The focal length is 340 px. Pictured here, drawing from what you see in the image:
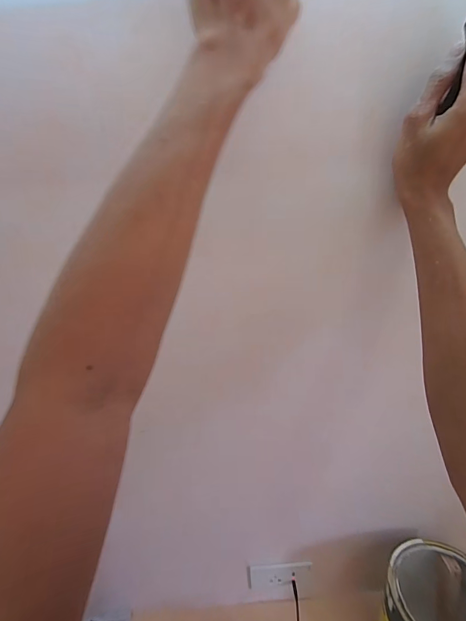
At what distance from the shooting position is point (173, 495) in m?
0.745

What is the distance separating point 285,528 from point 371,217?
0.654 m

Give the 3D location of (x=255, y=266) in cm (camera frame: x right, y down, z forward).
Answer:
(4.7, -9.5, 72.8)

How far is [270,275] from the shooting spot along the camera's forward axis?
2.451 feet

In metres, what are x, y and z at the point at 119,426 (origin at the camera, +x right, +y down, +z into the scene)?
(-0.062, 0.063, 0.186)

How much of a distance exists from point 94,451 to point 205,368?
613 millimetres

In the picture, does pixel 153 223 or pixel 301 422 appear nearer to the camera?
pixel 153 223

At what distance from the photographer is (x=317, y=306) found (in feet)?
2.393

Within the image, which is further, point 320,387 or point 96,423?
point 320,387

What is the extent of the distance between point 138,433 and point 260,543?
0.346 meters

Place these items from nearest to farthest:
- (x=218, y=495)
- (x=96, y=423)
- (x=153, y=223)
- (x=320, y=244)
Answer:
(x=96, y=423)
(x=153, y=223)
(x=320, y=244)
(x=218, y=495)

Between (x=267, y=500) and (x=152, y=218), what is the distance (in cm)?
72.8

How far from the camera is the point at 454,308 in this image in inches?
11.49

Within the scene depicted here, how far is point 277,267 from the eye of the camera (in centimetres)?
73.3

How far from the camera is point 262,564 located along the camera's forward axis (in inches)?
27.71

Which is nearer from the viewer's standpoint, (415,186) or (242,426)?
(415,186)

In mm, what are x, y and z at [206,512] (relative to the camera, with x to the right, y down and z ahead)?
(-58, 442, 744)

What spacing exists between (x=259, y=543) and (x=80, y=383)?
2.392ft

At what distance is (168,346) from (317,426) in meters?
0.376

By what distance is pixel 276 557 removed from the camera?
70.8cm

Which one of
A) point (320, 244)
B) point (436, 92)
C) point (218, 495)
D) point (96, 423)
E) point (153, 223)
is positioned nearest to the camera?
point (96, 423)

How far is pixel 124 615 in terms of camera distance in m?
0.699

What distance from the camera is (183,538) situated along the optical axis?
0.732 metres
